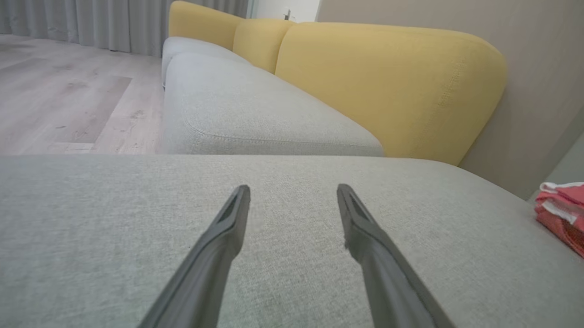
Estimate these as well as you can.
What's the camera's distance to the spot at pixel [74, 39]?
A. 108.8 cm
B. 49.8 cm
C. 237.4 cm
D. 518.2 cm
C
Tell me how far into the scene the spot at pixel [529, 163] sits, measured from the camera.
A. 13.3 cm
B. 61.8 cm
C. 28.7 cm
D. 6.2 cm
B
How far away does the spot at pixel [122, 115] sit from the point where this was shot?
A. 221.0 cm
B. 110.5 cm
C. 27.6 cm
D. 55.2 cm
B
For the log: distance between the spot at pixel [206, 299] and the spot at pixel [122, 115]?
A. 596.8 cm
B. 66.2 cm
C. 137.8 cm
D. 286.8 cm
C
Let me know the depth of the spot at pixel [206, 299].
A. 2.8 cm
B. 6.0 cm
B
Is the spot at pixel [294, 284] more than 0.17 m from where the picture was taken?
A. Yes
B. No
B
